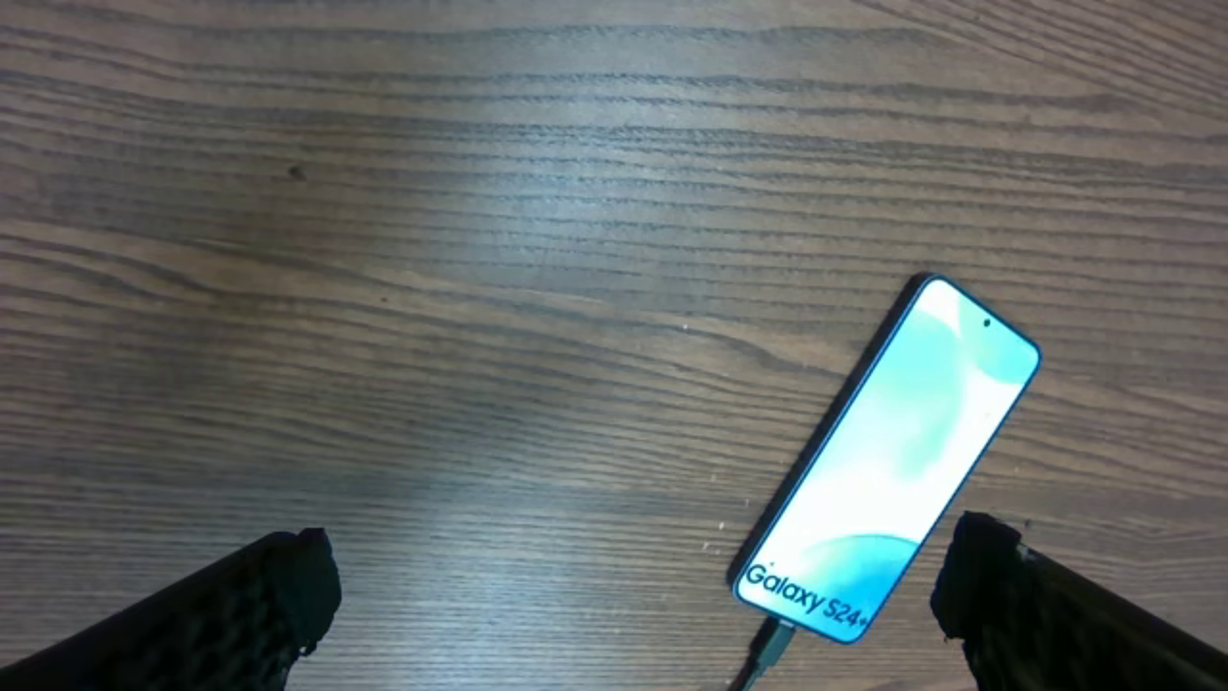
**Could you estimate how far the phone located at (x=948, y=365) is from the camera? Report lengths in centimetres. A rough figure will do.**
The camera is 26 cm from the phone located at (x=948, y=365).

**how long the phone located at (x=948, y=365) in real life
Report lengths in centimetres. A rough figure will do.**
Around 16 cm long.

